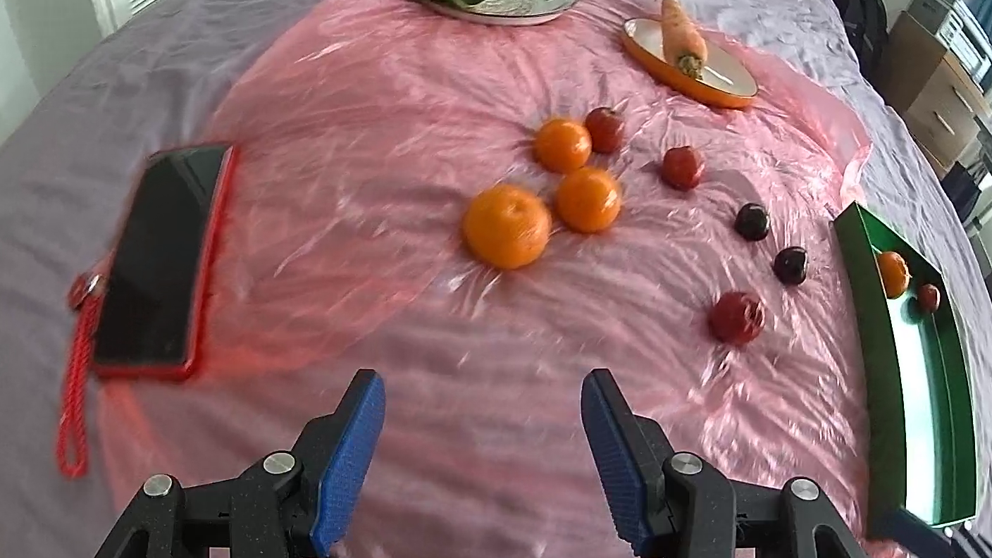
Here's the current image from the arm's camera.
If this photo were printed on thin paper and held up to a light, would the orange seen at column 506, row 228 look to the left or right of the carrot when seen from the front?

left

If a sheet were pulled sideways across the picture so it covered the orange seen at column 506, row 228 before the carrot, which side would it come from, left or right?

left

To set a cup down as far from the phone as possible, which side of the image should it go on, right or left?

right

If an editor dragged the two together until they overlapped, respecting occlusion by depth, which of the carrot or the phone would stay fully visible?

the phone

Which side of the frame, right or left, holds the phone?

left

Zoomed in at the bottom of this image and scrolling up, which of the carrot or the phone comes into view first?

the phone

